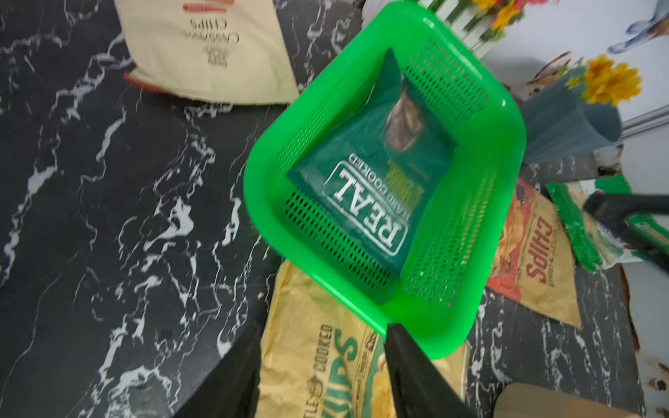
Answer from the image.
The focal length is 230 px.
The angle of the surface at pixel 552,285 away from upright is 81°.
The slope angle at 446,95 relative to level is 80°.
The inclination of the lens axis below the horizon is 65°.
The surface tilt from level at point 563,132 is 81°.
